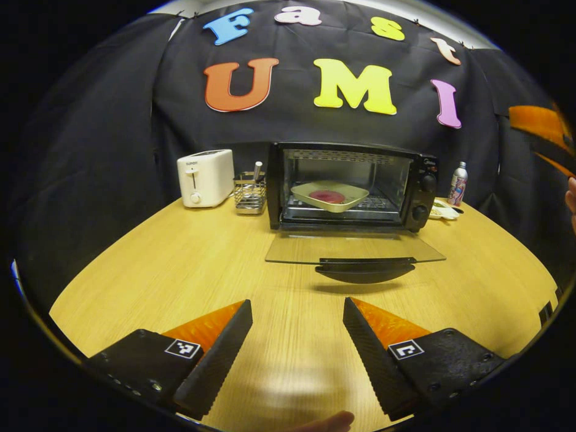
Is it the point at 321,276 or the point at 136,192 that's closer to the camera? When the point at 321,276 and the point at 136,192 are compared by distance to the camera, the closer is the point at 321,276.
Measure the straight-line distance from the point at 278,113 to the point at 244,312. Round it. The point at 278,113 and the point at 244,312 are 70 cm apart.
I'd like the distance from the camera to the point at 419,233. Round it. The estimated depth of the point at 419,233 from the camera is 36 cm.
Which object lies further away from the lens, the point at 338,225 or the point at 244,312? Given the point at 338,225 and the point at 244,312, the farther one from the lens is the point at 338,225.
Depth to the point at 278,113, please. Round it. The point at 278,113 lies at roughly 62 cm from the camera.
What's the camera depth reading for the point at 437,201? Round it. The camera is separated from the point at 437,201 by 50 cm.
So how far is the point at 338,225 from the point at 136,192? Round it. The 3D distance between the point at 338,225 and the point at 136,192 comes to 73 cm.
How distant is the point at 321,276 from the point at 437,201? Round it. The point at 437,201 and the point at 321,276 sit about 51 cm from each other.
